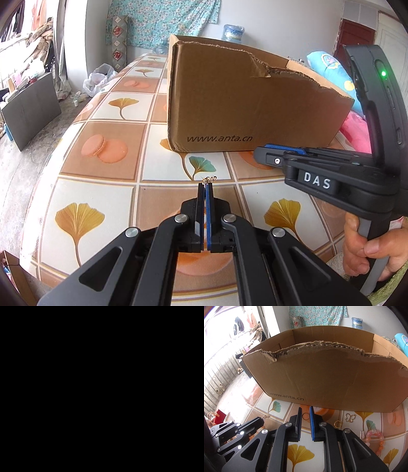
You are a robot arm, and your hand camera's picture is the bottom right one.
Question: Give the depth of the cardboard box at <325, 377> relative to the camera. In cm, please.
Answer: 8.0 centimetres

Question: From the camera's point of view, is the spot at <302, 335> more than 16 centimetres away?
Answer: Yes

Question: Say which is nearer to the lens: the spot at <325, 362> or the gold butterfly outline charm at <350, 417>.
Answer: The spot at <325, 362>

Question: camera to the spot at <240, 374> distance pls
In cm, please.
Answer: 153.7 centimetres

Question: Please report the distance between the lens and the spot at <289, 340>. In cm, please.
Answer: 22.0 centimetres

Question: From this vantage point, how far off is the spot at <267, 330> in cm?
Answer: 120.8 centimetres

